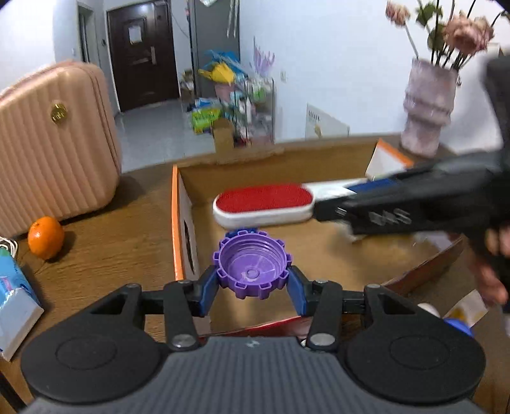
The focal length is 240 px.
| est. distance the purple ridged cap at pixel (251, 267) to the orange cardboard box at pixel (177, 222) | 0.092m |
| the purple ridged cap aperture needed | 0.046m |
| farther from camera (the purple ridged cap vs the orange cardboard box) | the orange cardboard box |
